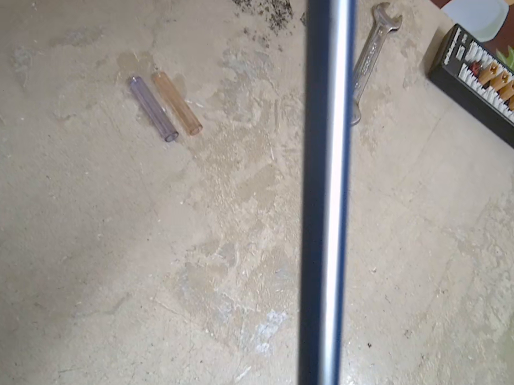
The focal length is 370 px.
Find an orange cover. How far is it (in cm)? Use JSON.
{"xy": [177, 105], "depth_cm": 26.7}
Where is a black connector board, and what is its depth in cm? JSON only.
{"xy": [492, 95], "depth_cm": 37.0}
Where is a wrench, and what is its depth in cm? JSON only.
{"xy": [372, 54], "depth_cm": 35.1}
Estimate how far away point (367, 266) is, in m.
0.288
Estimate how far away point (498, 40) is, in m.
0.474
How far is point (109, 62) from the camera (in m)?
0.263
